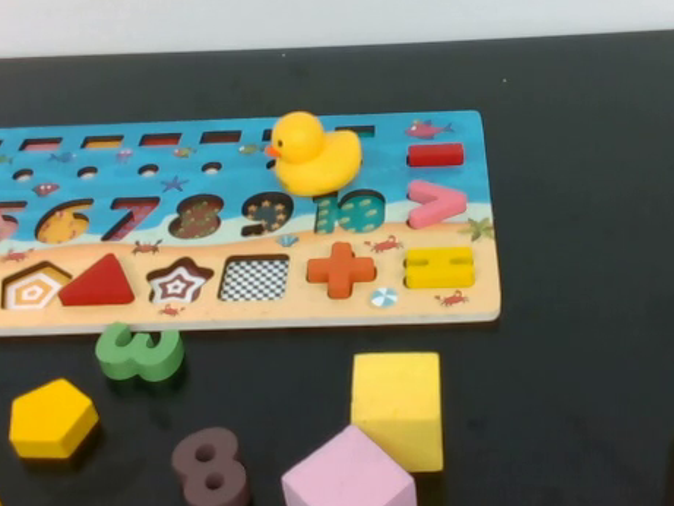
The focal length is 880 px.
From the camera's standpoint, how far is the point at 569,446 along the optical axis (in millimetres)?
368

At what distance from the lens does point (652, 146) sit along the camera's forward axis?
0.52m

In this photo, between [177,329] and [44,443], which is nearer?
[44,443]

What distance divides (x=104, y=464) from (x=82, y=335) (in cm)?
8.0

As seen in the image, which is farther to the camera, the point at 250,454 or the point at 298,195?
the point at 298,195

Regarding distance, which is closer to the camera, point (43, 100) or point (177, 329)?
point (177, 329)

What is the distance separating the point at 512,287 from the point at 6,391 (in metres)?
0.25

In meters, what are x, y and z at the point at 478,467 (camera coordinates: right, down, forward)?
(0.059, 0.089, 0.365)

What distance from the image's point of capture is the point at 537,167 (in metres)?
0.52

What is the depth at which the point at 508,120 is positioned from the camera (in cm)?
55.4

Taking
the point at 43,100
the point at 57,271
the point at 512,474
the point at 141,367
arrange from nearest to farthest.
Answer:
the point at 512,474 → the point at 141,367 → the point at 57,271 → the point at 43,100

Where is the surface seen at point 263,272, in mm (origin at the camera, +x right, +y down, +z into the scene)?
(-38, 10, 459)

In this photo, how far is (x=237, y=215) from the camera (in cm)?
49.6

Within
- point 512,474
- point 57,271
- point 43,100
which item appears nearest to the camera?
point 512,474

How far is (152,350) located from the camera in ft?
1.36

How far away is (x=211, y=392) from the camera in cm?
40.6

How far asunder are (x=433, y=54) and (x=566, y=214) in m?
0.20

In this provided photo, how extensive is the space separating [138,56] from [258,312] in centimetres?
29.7

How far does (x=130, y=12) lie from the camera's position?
0.65m

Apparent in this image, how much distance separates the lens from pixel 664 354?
0.40 m

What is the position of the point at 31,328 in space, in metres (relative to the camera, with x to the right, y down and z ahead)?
(-0.150, 0.037, 0.443)

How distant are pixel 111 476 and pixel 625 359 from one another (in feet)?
0.76

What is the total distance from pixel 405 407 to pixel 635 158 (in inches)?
9.63
